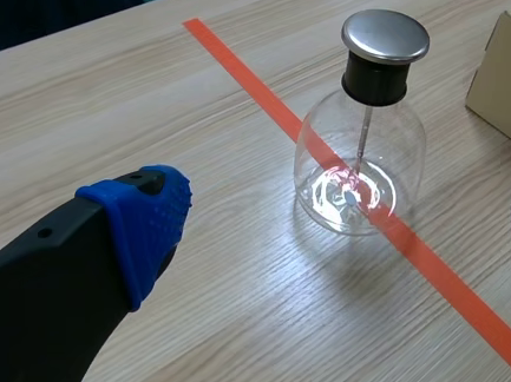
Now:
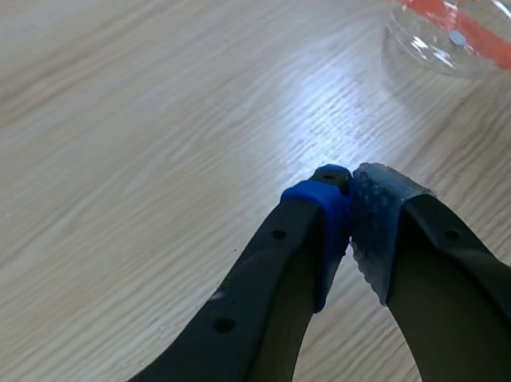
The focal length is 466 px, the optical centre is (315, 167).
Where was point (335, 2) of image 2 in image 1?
[268, 159]
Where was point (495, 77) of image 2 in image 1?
[369, 236]
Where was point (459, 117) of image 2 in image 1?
[335, 263]
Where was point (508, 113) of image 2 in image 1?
[372, 264]
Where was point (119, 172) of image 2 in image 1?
hidden
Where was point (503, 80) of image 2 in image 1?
[374, 239]
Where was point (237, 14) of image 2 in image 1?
[194, 160]
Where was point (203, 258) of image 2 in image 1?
[126, 351]
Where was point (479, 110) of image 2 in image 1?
[352, 259]
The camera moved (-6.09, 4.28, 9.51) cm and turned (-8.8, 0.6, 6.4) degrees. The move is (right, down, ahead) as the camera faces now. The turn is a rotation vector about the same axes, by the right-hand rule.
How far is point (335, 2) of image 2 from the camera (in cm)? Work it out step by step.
Same point in image 1: (268, 159)
Lens distortion: small
With the camera's turn undone = (268, 159) rotated by (8.8, -0.6, -6.4) degrees = (258, 92)
Disparity in y = 92 − 2 = 90 px
Pixels from centre = 92 − 167 = -75 px
Depth = (focal length × move down − pixels from centre × move ahead) / disparity = (466 × 4.28 − (-75) × 9.51) / 90 = (1994.48 − (-713.25)) / 90 = 2707.73 / 90 = 30.1 cm
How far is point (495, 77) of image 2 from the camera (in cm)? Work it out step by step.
Same point in image 1: (369, 236)
Lens distortion: small
With the camera's turn undone = (369, 236) rotated by (8.8, -0.6, -6.4) degrees = (367, 158)
Disparity in x = 367 − 495 = -128 px
Pixels from centre = 367 − 315 = 52 px
Depth = (focal length × move right − pixels from centre × move ahead) / disparity = (466 × (-6.09) − 52 × 9.51) / (-128) = (-2837.94 − 494.52) / (-128) = -3332.46 / (-128) = 26.0 cm
